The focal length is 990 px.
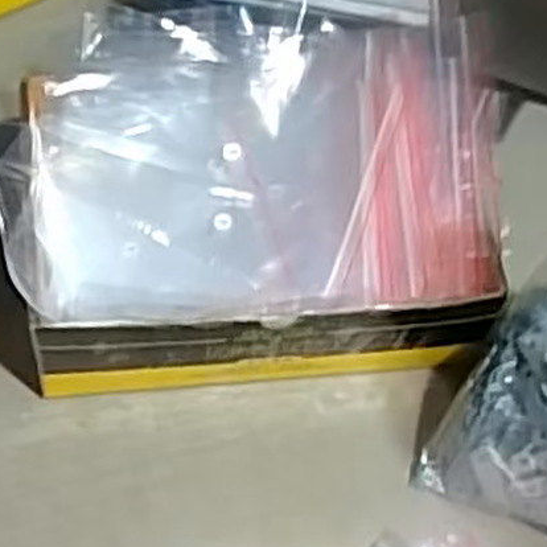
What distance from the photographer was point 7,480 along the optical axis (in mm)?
514

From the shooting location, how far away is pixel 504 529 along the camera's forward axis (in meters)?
0.531

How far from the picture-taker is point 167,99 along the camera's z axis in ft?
1.960

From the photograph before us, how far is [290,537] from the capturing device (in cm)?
51.5

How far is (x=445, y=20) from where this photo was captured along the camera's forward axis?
594mm

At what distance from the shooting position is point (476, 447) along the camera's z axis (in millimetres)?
521

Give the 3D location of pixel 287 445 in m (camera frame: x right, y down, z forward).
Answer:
(0.008, 0.096, 0.549)

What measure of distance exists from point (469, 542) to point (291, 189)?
221mm

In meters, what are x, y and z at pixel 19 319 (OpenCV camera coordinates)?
(-0.146, 0.026, 0.564)

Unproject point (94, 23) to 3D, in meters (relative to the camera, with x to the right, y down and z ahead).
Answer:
(-0.104, -0.144, 0.582)

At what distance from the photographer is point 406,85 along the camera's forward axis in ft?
1.864

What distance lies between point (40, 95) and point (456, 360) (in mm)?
284

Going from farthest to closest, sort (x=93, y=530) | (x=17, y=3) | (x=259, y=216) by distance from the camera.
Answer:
(x=17, y=3)
(x=259, y=216)
(x=93, y=530)

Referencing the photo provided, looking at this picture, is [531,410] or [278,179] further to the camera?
[278,179]

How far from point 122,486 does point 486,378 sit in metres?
0.202

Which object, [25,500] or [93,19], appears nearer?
[25,500]

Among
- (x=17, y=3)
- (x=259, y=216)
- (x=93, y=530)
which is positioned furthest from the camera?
(x=17, y=3)

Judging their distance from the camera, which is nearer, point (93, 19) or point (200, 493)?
point (200, 493)

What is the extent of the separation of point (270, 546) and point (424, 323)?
0.143 meters

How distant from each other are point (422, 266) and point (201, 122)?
164mm

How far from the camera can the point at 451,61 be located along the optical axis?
57.6 cm

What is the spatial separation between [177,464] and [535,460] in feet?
0.615

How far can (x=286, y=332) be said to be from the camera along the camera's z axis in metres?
0.520
